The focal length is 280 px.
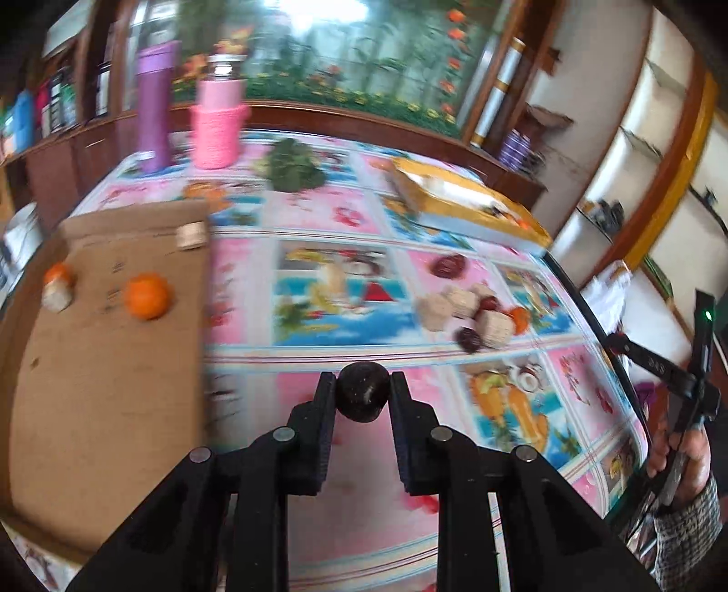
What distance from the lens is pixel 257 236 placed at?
0.27 m

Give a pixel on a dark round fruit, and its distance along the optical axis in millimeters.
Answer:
[362, 397], 109 millimeters

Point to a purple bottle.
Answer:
(157, 104)

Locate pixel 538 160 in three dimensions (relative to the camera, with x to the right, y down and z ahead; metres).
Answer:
(1.092, -0.900, 1.306)

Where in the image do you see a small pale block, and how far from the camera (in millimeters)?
[190,235], 217 millimeters

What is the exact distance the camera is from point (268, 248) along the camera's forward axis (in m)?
0.26

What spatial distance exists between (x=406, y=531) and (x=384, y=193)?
433 mm

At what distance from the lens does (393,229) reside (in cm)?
34.7

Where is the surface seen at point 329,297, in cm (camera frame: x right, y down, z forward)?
(-2.9, -0.8, 24.1)

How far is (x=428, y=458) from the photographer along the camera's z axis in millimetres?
71

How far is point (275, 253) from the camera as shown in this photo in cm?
25.9

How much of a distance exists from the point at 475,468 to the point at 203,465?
0.247ft

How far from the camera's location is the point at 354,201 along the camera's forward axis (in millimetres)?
374

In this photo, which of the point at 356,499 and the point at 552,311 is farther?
the point at 552,311

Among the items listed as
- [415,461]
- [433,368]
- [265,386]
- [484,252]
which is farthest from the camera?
[484,252]

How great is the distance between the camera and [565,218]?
1.07 m

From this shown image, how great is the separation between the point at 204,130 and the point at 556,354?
22.28 inches

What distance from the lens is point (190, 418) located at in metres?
0.14

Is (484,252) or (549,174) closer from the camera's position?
(484,252)

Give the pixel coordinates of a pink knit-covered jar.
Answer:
(218, 128)

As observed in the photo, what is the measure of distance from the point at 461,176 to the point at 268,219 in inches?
16.42

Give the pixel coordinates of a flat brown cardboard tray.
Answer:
(104, 377)
